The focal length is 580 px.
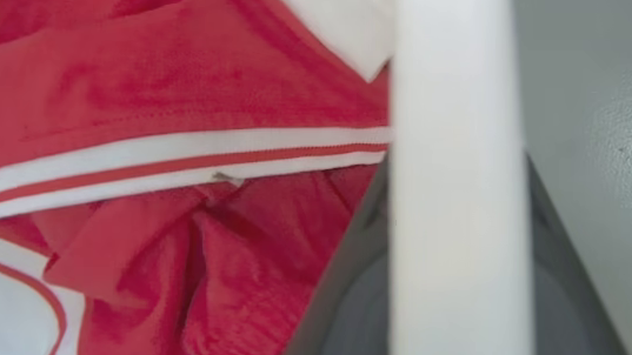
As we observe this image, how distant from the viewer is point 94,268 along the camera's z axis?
171 mm

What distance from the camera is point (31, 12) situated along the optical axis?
17.8cm

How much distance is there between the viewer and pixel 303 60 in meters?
0.18

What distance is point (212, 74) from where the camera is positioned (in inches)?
6.75

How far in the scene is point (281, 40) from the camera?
0.598ft

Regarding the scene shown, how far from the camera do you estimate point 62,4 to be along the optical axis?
175 millimetres

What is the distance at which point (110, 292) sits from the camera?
173mm

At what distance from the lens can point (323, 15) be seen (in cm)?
17.3

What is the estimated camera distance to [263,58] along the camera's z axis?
0.18 meters
